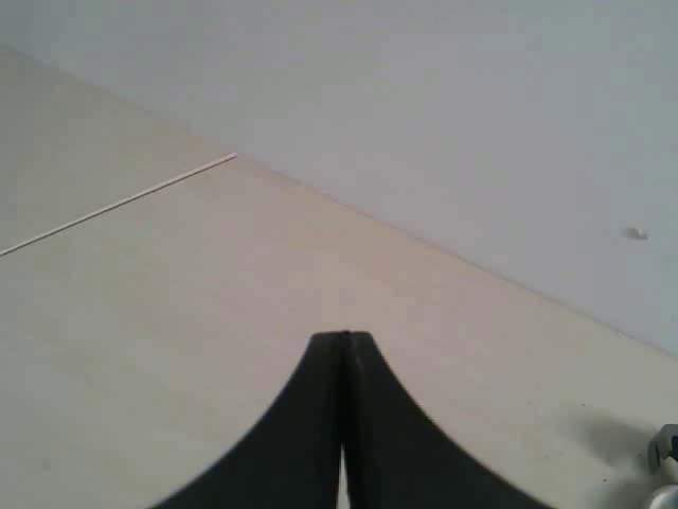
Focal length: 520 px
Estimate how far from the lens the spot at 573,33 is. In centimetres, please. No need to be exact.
54 centimeters.

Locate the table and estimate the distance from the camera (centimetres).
160,317, 42 centimeters

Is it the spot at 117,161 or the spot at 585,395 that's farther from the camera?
The spot at 117,161.

